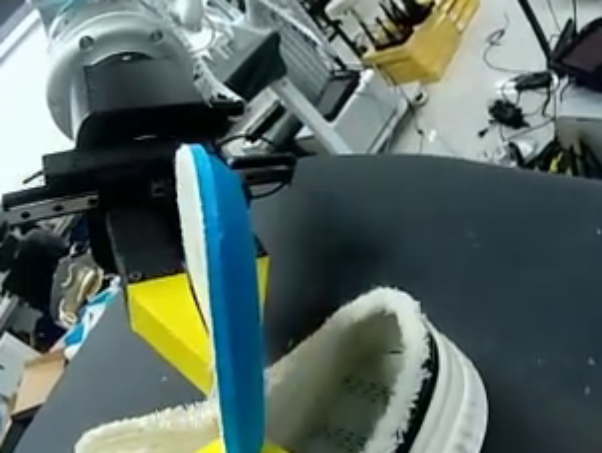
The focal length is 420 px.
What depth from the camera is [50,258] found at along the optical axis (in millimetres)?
2795

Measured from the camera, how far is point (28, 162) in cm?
384.3

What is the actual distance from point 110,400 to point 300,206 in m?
0.271

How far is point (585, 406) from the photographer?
116 millimetres

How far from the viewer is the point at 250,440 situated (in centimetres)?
8.4

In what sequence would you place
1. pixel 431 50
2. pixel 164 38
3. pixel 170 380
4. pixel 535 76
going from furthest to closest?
pixel 431 50 > pixel 535 76 > pixel 170 380 > pixel 164 38

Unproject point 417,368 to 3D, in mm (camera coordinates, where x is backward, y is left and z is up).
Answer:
(-113, -34, -39)

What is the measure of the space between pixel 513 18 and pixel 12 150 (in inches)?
180.93

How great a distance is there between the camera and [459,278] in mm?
197

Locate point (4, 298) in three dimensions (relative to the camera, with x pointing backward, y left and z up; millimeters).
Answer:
(-3723, 3205, -687)

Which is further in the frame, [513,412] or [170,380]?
[170,380]

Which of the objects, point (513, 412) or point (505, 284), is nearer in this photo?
point (513, 412)

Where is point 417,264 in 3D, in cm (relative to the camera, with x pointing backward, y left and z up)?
(-22.2, -6.3, -1.9)

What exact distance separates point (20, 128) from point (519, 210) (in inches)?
189.39

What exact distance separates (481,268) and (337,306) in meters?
0.089

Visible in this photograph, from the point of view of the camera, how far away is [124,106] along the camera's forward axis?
16.7 centimetres

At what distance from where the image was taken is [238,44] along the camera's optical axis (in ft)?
5.955

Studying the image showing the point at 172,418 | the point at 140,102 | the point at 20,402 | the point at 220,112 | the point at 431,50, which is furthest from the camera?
the point at 431,50

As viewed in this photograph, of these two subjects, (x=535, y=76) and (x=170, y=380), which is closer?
(x=170, y=380)

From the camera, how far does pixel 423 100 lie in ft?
6.318

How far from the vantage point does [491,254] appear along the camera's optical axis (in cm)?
19.2

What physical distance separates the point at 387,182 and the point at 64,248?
10.847 ft

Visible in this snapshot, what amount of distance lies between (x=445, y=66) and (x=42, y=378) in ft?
7.508
